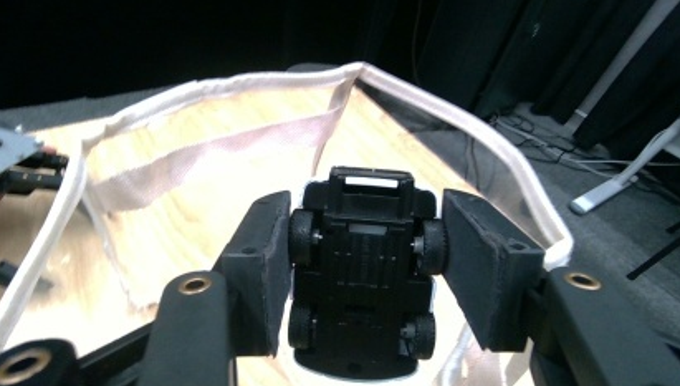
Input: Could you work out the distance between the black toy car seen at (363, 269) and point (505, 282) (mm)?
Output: 38 millimetres
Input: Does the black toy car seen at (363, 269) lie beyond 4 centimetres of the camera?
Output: Yes
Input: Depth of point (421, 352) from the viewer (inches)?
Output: 3.9 inches
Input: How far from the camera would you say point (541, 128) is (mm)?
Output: 1917 millimetres
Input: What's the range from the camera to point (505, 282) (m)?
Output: 0.071 metres
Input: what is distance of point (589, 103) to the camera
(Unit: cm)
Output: 186.8 centimetres
